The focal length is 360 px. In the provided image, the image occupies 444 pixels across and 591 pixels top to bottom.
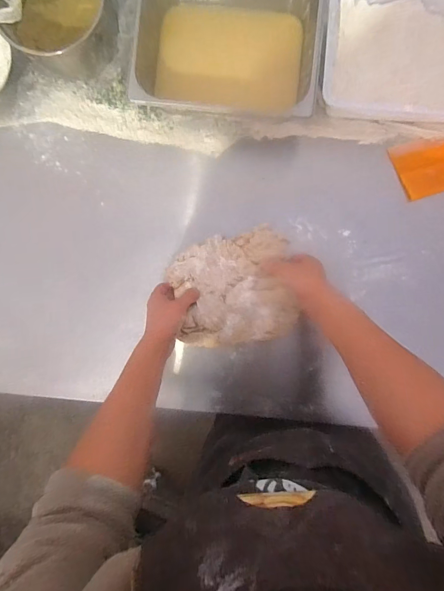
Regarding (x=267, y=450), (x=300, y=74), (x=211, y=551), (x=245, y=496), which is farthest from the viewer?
(x=300, y=74)

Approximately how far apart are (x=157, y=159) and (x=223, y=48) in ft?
0.861

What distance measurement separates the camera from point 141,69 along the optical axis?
0.616m

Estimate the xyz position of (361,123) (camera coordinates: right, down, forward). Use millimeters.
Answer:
(270, -333, 657)

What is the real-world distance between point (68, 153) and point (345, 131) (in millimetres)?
551

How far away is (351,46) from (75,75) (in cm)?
53.1

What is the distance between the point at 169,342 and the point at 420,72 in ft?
2.182

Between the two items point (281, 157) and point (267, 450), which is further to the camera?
point (281, 157)

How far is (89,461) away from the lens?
0.443 metres

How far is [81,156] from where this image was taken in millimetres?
706

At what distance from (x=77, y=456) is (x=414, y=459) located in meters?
0.387

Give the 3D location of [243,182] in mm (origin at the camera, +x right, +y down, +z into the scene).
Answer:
(44, -228, 695)

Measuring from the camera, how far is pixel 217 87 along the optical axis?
0.684 metres

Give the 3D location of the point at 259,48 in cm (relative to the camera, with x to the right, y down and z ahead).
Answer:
(7.5, -49.0, 67.0)

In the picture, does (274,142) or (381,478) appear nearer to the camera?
(381,478)

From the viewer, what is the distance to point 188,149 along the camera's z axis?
2.257 feet

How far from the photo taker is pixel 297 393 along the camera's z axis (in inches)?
28.02

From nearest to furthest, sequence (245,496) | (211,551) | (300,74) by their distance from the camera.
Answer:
(211,551) → (245,496) → (300,74)

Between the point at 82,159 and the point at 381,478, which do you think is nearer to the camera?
the point at 381,478

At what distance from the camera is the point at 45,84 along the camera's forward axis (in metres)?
0.703

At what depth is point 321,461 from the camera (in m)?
0.518

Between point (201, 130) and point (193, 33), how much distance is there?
0.651 feet

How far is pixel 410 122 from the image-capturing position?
654 millimetres
